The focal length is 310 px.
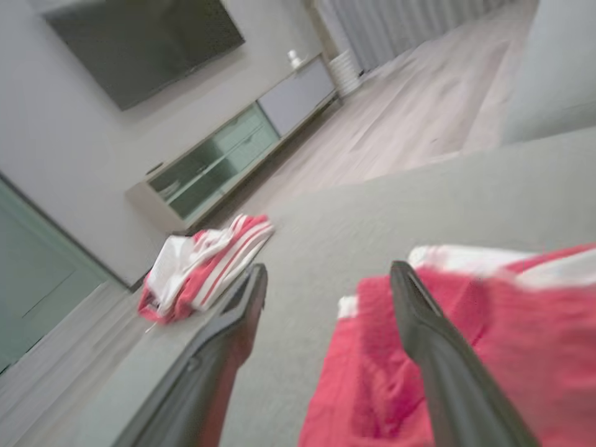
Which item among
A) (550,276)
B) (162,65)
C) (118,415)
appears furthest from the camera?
(162,65)

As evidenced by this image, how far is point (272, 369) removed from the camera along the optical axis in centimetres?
23.4

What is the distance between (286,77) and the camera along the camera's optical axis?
2.51m

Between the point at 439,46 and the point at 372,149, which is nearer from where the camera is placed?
the point at 372,149

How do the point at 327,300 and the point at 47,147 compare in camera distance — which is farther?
the point at 47,147

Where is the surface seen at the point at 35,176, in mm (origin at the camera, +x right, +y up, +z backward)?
(-1432, 258, -1773)

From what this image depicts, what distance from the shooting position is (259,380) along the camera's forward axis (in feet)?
0.77

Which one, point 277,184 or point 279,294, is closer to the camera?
point 279,294

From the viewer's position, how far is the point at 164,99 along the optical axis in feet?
7.37

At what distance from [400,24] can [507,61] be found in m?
2.15

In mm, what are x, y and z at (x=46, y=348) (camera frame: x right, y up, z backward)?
(-1758, -874, -2159)

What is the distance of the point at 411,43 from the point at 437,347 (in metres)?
3.96

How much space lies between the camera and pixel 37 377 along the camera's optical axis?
5.989 ft

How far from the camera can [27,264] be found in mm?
2252

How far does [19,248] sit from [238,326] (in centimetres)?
289.2

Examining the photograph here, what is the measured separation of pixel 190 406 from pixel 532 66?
2.133 feet

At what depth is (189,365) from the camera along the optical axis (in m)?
0.07

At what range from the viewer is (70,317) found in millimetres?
2423

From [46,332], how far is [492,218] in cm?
299.5

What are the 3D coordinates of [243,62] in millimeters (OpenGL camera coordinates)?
(-448, 1331, -2673)

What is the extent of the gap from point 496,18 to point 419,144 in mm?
1863

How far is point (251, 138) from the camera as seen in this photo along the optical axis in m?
2.27

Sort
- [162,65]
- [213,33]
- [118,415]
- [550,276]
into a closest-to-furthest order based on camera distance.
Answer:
[550,276] < [118,415] < [162,65] < [213,33]
